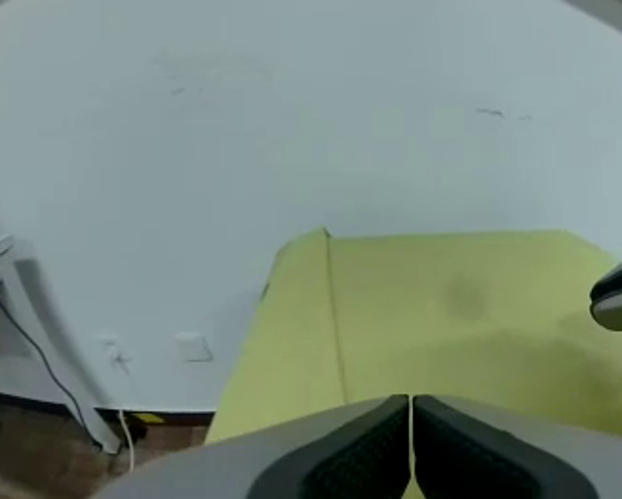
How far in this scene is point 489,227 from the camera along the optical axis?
642 mm

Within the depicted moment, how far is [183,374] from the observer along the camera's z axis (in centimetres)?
83.7

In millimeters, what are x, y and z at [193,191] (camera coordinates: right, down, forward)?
(-256, -122, 630)

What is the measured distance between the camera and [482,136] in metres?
0.555

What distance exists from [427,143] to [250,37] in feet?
1.386

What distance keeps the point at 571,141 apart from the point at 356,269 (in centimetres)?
71.2

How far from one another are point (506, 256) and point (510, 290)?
0.112 meters

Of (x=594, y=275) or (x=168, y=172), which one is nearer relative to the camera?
(x=594, y=275)

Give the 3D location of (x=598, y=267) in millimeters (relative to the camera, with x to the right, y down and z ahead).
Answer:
(465, 29, 317)

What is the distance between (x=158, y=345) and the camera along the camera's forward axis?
79.5cm

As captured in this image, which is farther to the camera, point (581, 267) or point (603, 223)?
point (603, 223)

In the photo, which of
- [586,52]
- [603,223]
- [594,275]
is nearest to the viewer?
[594,275]

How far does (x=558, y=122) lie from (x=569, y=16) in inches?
11.48

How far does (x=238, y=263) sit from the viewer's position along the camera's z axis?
69.1 cm

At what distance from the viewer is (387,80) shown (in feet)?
1.725

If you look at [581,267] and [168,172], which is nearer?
[581,267]

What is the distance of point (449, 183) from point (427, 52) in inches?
11.73

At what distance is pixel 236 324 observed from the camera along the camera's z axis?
762 millimetres

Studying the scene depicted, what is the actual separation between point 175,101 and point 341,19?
360mm

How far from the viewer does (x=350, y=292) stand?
13.50 inches

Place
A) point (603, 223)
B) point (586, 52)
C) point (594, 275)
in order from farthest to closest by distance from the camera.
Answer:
point (603, 223) > point (586, 52) > point (594, 275)

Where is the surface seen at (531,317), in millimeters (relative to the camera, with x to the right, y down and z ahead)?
(245, 79, 255)

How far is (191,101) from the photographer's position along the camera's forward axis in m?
0.558
